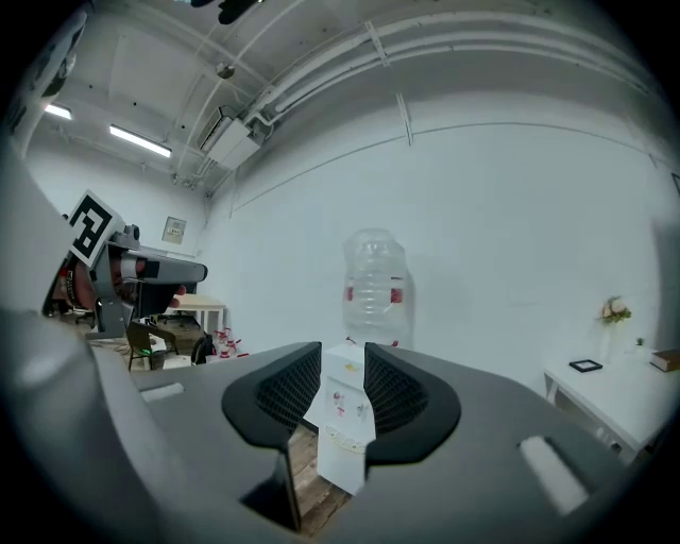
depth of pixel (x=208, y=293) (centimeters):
222
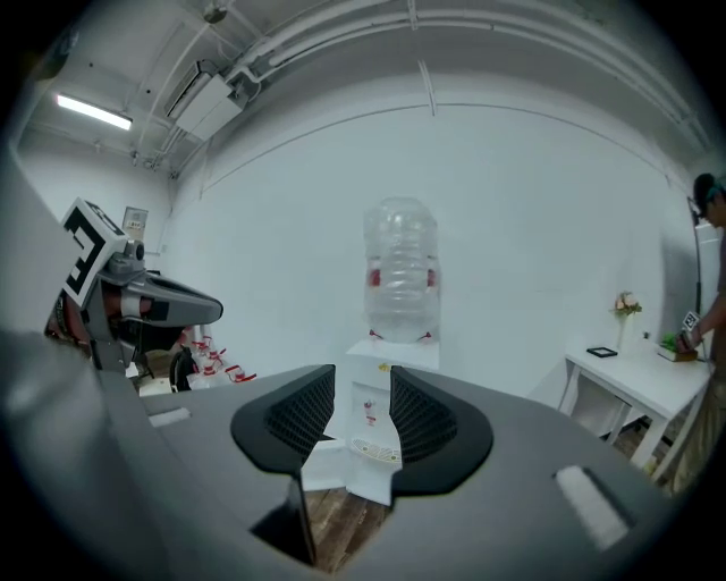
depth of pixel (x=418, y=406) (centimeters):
8
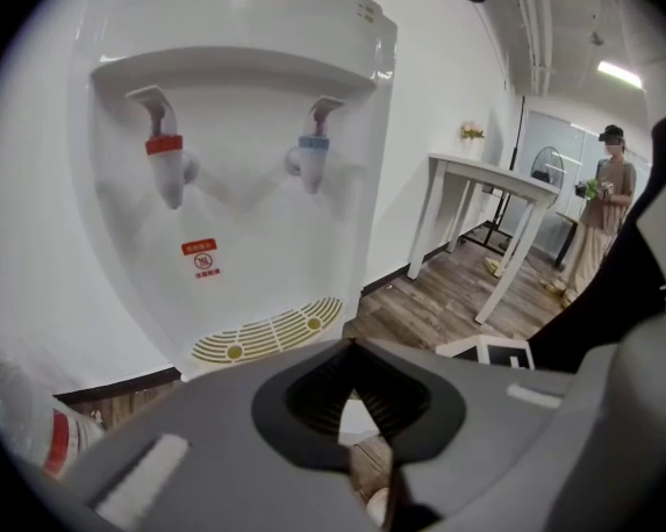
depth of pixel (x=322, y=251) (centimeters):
23
